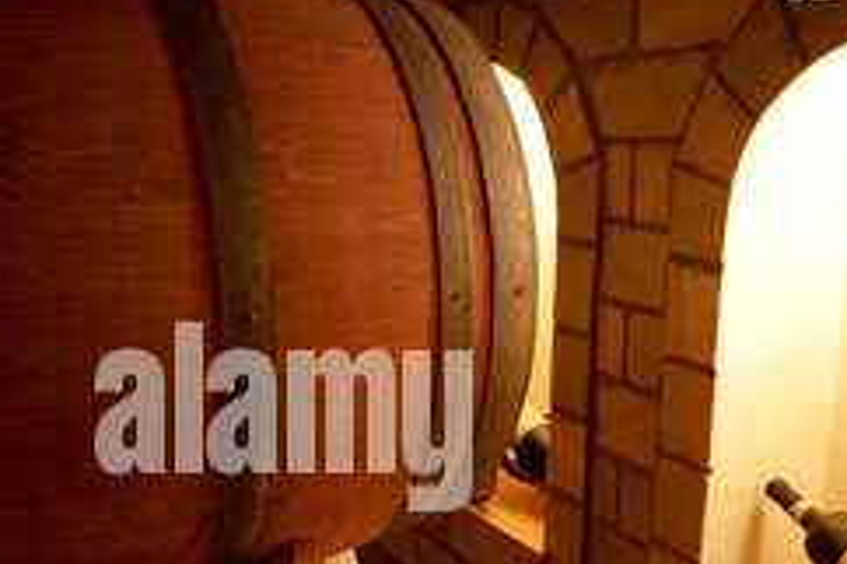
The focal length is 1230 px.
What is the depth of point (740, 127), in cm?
133.8
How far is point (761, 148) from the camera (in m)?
1.348
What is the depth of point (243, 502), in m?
0.827
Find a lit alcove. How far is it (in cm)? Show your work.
Position in the image: (540, 380)
Opposite edges: (526, 85), (526, 544)
Size in the image = 544 - 85 = 459 px
Real size ≈ 74.1 cm
Depth = focal length × real size / size in the image = 1230 × 74.1 / 459 = 198.6 cm
